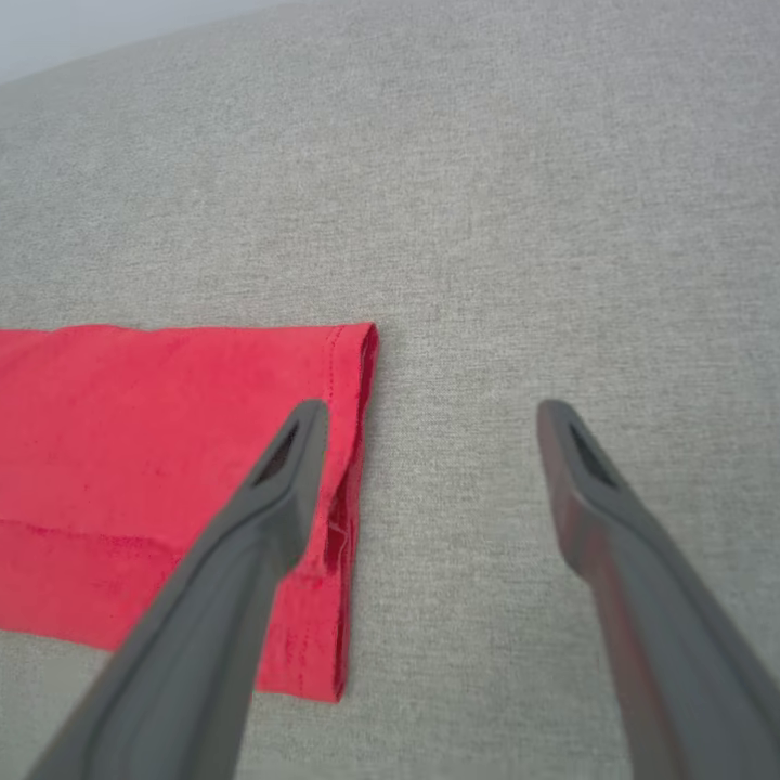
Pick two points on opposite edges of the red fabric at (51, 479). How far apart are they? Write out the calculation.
True span: about 14.5 cm
Edges: (37, 632), (66, 328)
Apparent span = sqrt((66 - 37)^2 + (632 - 328)^2) = 305 px
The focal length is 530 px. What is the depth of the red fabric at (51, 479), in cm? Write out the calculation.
Depth = focal length * true span / apparent span = 530 * 14.5 / 305 = 25.2 cm
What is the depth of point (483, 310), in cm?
22.7
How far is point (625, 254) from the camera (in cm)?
22.2
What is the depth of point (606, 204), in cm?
23.3
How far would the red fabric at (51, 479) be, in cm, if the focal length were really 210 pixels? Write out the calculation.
Depth = focal length * true span / apparent span = 210 * 14.5 / 305 = 10.0 cm
